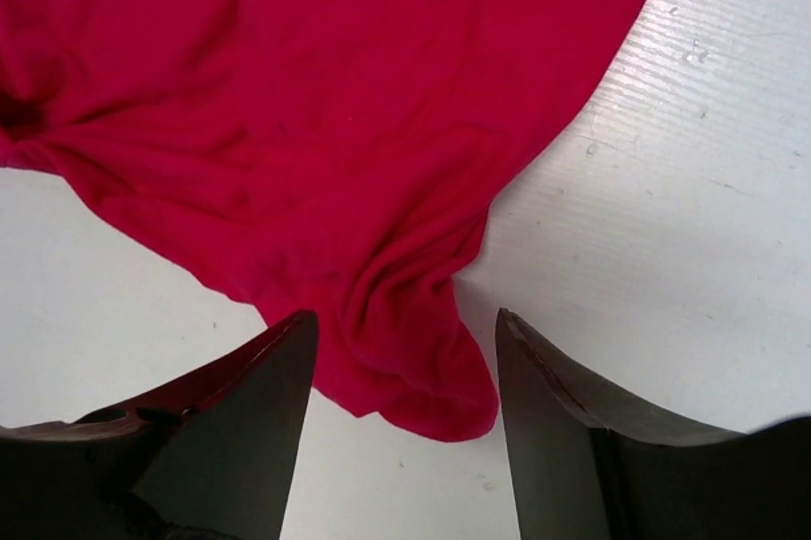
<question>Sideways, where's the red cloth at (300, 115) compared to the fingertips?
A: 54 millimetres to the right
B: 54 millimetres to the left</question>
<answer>B</answer>
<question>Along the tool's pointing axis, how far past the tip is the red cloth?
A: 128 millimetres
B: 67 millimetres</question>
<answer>A</answer>
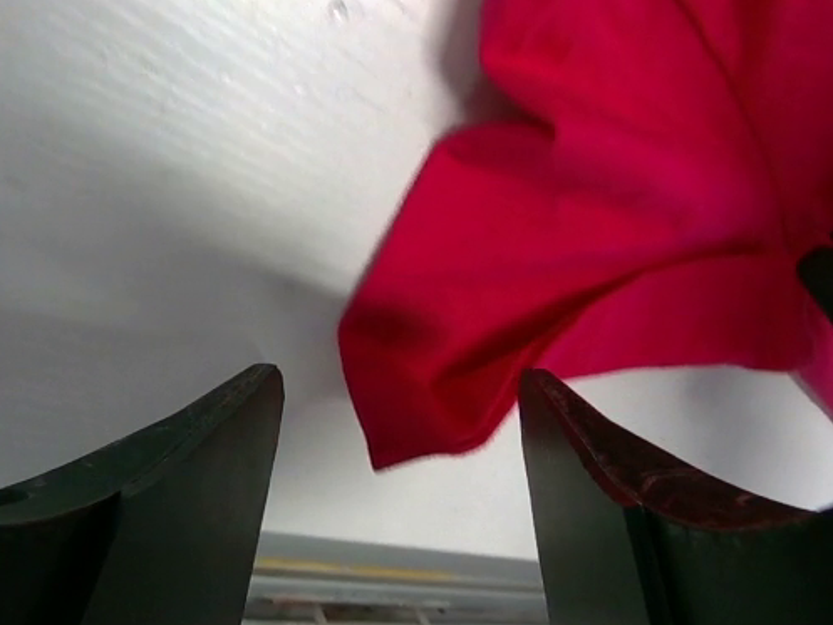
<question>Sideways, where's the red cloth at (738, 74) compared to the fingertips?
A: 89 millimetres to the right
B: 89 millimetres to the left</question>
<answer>A</answer>
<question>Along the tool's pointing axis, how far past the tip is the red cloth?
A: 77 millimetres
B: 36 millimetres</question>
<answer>A</answer>
